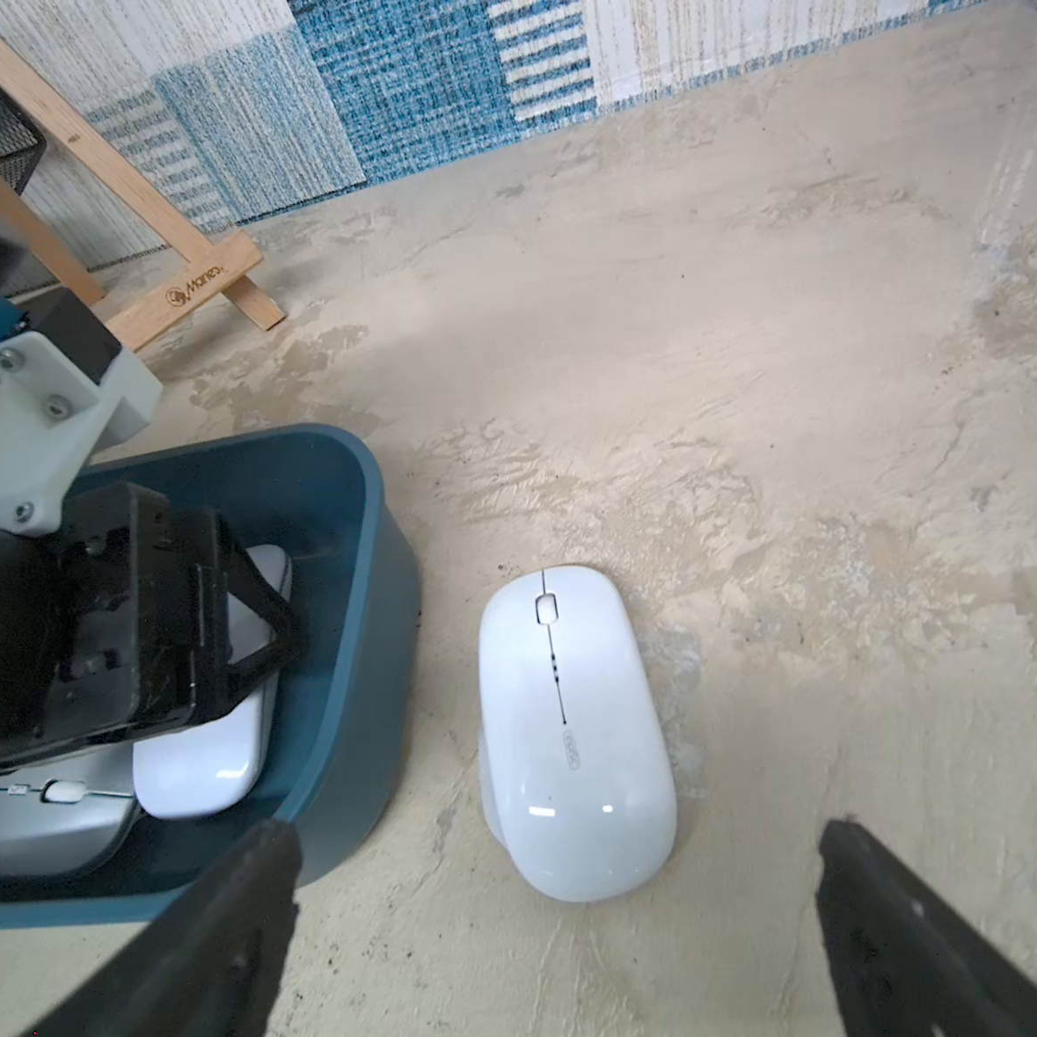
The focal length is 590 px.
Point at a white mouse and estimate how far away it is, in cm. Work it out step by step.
Location: (576, 775)
Edge pixels: (479, 760), (655, 712)
Size in the image = √((655 − 479)² + (760 − 712)²) = 182 px
Actual size ≈ 6.0 cm
Distance from the camera = focal length × actual size ÷ size in the image = 590 × 6.0 ÷ 182 = 19.5 cm
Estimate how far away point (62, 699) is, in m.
0.160
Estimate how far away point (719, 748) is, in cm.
20.6
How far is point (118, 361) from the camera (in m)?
0.213
